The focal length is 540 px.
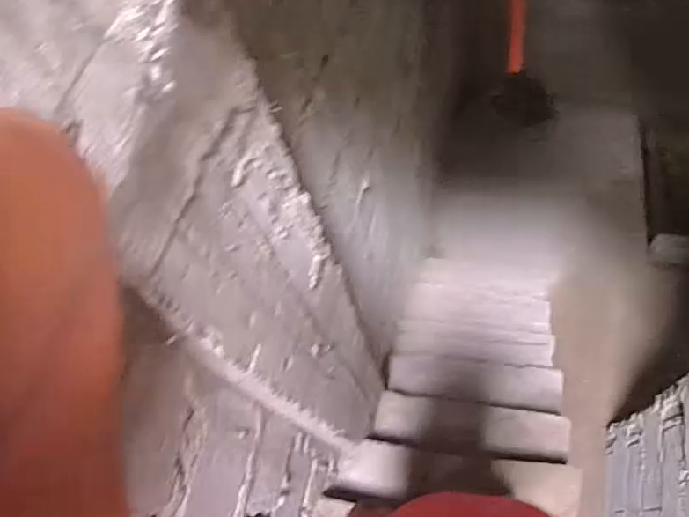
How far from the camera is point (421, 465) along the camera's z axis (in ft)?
5.320

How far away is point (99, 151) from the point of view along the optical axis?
1.140ft

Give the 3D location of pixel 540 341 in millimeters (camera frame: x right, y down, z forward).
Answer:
(836, 354, 2178)

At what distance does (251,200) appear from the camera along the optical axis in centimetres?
64.5

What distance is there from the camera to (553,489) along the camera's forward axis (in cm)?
150.6

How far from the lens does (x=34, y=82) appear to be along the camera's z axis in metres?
0.269

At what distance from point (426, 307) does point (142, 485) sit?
1.942 meters

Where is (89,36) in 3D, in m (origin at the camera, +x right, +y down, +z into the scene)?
(-0.170, -0.146, 0.306)

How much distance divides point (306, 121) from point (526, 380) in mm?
1393

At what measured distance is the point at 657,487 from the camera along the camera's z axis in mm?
1610

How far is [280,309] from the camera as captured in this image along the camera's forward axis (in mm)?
792

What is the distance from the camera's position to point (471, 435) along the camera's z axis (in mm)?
1668

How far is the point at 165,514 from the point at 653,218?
3.429 m

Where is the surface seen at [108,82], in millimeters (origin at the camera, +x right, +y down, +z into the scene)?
(-165, -122, 335)

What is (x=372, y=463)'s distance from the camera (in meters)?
1.538
